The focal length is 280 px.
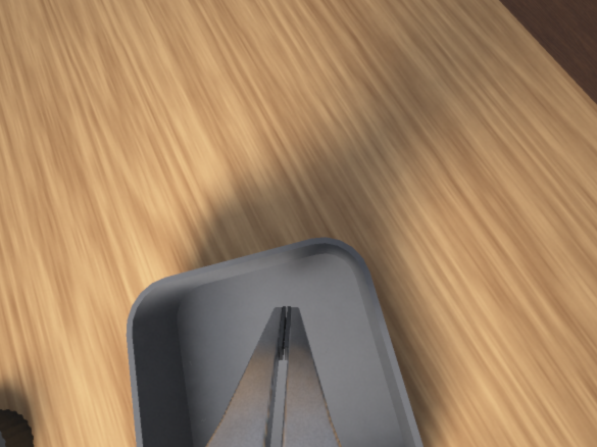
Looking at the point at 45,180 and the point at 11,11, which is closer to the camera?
the point at 45,180

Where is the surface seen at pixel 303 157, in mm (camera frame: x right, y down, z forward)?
(4, -44, 187)

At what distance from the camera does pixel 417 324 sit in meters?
0.15

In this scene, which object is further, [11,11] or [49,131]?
[11,11]

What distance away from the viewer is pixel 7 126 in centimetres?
22.0

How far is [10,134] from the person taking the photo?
0.714 ft

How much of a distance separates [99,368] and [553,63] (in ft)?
1.15

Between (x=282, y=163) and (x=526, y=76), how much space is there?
0.17 meters

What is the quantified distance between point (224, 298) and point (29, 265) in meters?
0.14

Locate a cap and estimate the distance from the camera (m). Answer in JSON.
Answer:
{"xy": [4, 442], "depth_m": 0.152}

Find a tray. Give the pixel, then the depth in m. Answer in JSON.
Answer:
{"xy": [220, 336], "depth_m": 0.163}

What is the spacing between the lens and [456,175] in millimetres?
173

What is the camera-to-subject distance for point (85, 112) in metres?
0.21

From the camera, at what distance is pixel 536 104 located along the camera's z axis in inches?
7.00

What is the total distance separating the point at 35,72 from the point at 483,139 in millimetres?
340

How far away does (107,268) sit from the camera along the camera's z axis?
183 millimetres

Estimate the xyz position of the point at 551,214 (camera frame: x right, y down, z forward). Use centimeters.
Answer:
(15.0, -0.5, 16.1)

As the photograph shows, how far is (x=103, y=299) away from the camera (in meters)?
0.18
